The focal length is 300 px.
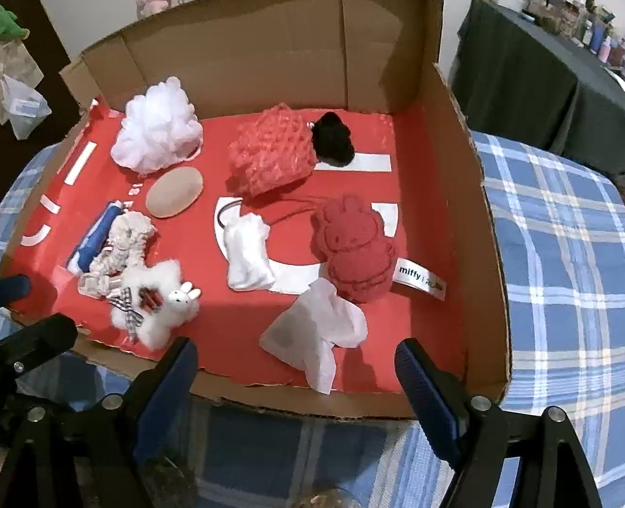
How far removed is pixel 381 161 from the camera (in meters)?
0.236

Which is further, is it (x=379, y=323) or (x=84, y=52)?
(x=84, y=52)

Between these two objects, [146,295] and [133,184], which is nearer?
[146,295]

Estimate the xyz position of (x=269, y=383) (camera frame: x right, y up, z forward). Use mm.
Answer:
(-24, -74, 155)

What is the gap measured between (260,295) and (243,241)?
36 mm

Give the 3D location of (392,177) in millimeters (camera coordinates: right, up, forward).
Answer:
(65, 62, 227)

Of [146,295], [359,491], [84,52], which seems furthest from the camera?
[84,52]

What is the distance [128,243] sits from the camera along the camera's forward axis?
0.607 feet

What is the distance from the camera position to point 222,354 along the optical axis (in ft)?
0.546

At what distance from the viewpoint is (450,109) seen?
6.22 inches

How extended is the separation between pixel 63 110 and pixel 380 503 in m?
1.775

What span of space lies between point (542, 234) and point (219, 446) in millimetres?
283

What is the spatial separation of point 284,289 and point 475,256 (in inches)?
4.52

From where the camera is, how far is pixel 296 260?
19.5 centimetres

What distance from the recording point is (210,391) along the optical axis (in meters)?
0.128

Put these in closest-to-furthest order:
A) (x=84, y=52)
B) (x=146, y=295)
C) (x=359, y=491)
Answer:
1. (x=359, y=491)
2. (x=146, y=295)
3. (x=84, y=52)

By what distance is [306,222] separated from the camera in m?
0.209

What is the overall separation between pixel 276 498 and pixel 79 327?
0.589ft

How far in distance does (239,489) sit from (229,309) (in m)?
0.115

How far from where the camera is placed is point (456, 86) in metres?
0.966

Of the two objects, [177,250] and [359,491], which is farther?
[177,250]

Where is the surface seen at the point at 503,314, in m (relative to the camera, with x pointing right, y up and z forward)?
(0.075, -0.023, 0.097)

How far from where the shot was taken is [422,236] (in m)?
0.190
